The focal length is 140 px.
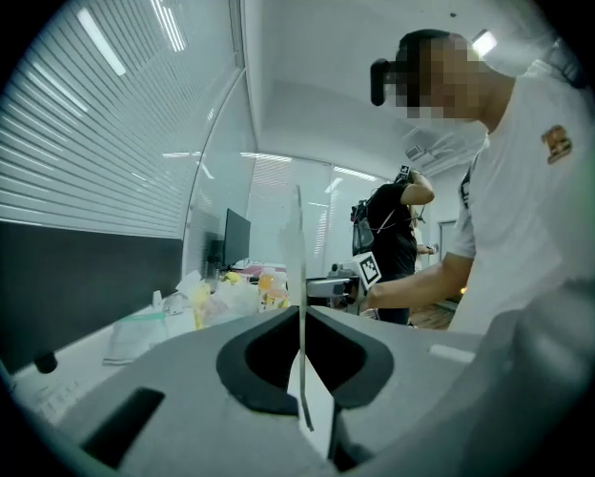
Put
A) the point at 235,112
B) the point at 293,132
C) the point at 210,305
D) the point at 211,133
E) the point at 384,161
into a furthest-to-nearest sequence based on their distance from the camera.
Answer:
the point at 384,161 > the point at 293,132 > the point at 235,112 > the point at 211,133 > the point at 210,305

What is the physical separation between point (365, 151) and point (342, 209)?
127.9 centimetres

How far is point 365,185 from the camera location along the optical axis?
7.761ft

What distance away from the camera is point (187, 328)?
1.086 ft

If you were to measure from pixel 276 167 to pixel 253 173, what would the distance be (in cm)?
38.1

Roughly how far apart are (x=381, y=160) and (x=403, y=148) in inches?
34.48

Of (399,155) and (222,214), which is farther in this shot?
(399,155)

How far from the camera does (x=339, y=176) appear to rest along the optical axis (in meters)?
2.28

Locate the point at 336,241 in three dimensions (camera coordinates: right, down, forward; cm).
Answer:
(60.7, 5.3, 221.3)

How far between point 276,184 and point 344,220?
3.985 ft

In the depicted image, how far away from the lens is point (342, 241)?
223.5cm

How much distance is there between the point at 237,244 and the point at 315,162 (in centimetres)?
188.9

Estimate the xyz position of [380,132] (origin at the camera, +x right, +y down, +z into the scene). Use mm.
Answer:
(1736, -2221, 2328)

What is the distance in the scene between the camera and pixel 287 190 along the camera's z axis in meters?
2.12

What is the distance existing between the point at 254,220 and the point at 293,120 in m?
1.87

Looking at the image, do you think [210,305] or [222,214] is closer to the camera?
[210,305]

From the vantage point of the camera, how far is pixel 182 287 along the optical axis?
0.46m

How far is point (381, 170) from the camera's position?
235.9 centimetres

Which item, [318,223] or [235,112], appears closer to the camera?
[235,112]

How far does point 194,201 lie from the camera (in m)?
0.66

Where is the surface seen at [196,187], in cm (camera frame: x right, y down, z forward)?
(-54.8, -27.6, 66.7)

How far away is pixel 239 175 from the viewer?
1.43 metres

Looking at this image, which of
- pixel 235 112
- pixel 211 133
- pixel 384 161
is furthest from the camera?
pixel 384 161
